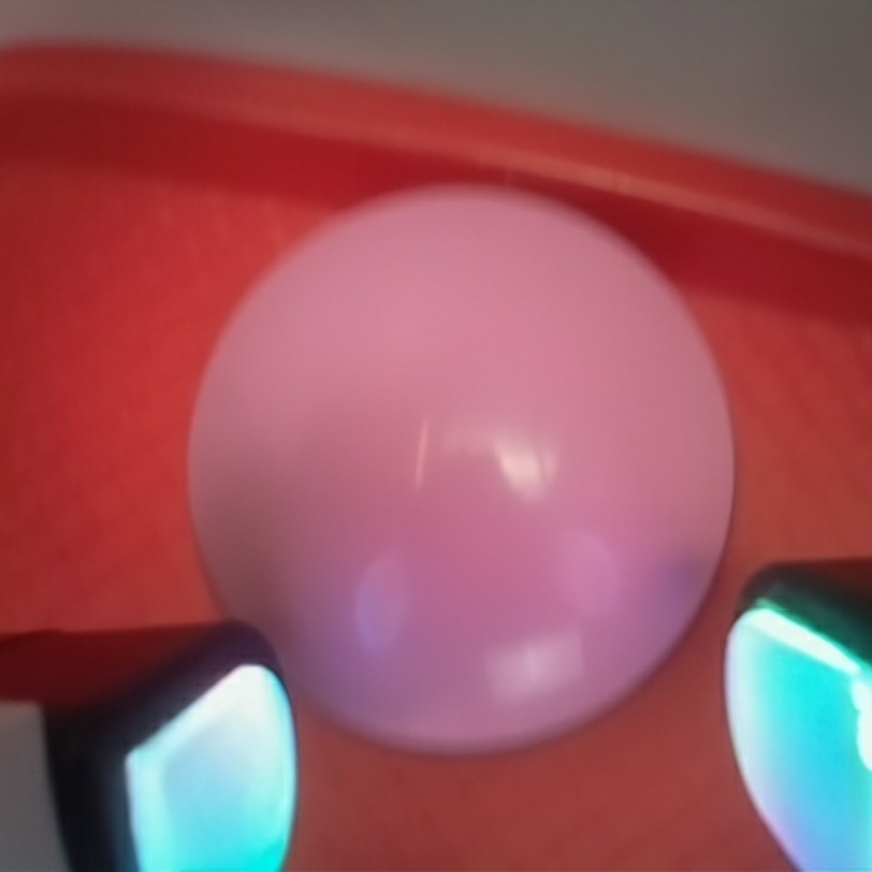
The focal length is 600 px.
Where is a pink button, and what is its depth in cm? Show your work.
Location: (456, 455)
Edge pixels: (292, 251), (638, 683)
Size in the image = sqrt((638 - 292)^2 + (683 - 251)^2) = 553 px
Real size: about 6.9 cm
Distance from the camera = focal length * real size / size in the image = 600 * 6.9 / 553 = 7.5 cm
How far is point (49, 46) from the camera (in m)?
0.099
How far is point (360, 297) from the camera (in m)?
0.075
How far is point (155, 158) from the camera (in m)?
0.107
